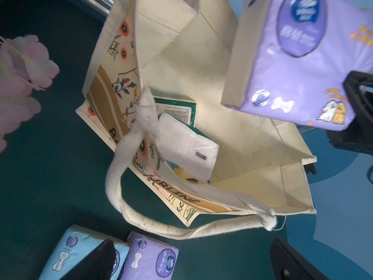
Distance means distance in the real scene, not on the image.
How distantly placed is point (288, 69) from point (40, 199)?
38.6 centimetres

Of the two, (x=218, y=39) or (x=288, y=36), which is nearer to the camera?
(x=288, y=36)

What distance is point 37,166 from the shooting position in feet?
0.92

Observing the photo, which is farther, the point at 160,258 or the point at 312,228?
the point at 312,228

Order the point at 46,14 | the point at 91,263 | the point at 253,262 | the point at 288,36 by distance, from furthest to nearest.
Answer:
the point at 253,262 → the point at 46,14 → the point at 288,36 → the point at 91,263

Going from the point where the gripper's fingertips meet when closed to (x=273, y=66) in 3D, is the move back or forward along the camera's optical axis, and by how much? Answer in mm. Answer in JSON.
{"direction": "forward", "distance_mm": 26}

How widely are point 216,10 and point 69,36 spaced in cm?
34.2

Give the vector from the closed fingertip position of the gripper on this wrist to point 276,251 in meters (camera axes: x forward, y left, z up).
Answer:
(-0.013, -0.044, -0.003)

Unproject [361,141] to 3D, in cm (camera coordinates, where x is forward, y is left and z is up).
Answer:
(15.8, -18.9, -0.1)

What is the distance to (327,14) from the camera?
0.11 meters

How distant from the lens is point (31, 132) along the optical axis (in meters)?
0.29

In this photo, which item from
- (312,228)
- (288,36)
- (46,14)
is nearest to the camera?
(288,36)

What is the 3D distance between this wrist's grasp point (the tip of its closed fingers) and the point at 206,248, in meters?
0.40

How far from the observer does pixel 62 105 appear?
1.064ft

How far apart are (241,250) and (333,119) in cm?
48.3

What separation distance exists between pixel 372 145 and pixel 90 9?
55.3 centimetres

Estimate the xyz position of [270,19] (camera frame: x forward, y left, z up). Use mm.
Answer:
(109, -59, 79)

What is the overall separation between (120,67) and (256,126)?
25.7 centimetres

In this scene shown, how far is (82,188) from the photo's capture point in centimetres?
30.6

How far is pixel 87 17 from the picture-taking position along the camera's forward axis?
1.301 ft

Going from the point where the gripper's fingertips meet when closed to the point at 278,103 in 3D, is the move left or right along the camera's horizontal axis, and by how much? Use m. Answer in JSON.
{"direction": "right", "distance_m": 0.073}

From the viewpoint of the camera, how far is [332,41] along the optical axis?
12.0 centimetres

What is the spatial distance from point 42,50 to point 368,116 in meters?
0.30

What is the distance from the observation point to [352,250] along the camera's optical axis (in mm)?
497

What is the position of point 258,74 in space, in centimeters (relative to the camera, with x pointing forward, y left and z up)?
(12.0, -5.6, 4.7)

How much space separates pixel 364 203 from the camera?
1.624 feet

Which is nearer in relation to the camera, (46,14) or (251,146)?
(251,146)
